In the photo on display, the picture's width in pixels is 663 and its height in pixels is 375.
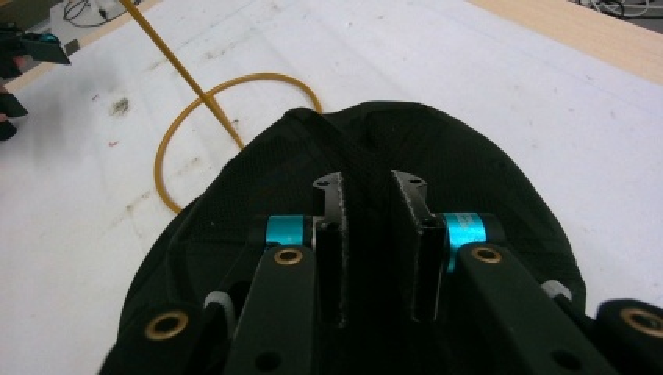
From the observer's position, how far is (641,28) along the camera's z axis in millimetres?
278

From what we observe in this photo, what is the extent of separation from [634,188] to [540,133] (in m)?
0.062

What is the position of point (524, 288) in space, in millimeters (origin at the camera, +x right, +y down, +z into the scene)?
(34, 18, 59)

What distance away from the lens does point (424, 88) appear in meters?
0.282

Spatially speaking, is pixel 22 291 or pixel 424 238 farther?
pixel 22 291

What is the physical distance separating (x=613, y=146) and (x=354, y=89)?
192 millimetres

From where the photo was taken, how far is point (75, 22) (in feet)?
5.931

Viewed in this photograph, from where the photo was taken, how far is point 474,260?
6.7cm

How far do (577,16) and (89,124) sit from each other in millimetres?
496

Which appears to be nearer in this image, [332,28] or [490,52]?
[490,52]

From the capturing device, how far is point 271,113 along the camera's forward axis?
0.309 metres

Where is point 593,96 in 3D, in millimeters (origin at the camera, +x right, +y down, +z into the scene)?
(187, -65, 241)

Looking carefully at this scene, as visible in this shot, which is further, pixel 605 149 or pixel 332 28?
pixel 332 28

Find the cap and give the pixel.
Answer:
(407, 132)

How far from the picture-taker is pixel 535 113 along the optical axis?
0.245 m

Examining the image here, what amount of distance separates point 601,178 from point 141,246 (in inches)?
12.94

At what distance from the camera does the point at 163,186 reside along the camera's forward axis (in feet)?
0.967

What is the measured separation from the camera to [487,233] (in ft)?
0.252
